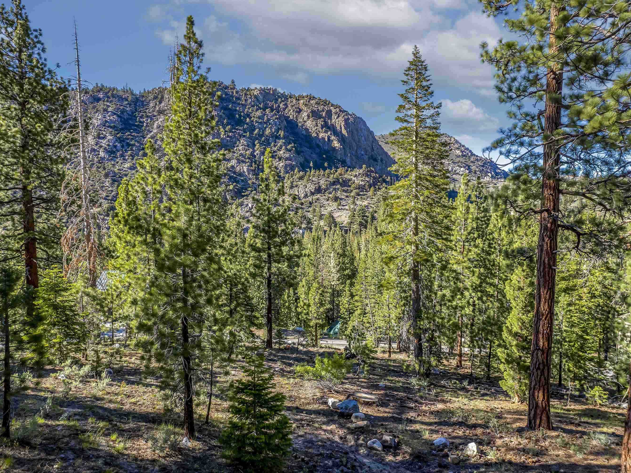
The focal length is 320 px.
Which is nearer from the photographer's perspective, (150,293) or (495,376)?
(150,293)

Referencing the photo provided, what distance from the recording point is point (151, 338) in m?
7.48

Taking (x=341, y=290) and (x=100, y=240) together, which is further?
(x=341, y=290)

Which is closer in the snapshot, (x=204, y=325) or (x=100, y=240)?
(x=204, y=325)

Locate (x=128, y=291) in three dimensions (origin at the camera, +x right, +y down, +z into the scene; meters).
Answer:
(-7.14, 2.11, 12.01)

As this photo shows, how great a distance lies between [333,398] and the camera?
40.1ft

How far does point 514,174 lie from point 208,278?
293 inches

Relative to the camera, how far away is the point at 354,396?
40.9ft

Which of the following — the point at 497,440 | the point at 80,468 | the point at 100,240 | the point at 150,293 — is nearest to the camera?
the point at 80,468

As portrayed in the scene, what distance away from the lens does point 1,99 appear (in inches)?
412

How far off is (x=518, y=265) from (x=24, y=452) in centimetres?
2035

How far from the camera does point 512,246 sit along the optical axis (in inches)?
940

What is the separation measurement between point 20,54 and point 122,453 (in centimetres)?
1336

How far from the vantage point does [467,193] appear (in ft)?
81.2

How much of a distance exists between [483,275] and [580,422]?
1092cm

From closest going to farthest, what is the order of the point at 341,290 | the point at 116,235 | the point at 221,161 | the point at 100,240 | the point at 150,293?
1. the point at 150,293
2. the point at 221,161
3. the point at 116,235
4. the point at 100,240
5. the point at 341,290

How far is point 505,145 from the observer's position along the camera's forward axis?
24.2ft

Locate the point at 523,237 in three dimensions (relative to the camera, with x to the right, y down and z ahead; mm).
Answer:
(15355, 103, 24782)

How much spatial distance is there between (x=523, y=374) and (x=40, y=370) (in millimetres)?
17084

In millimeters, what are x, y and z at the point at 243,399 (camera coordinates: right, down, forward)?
(-1457, 3289, 6456)

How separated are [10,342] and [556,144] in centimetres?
1077

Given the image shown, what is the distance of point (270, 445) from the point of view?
627cm

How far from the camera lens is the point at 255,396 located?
6414 mm
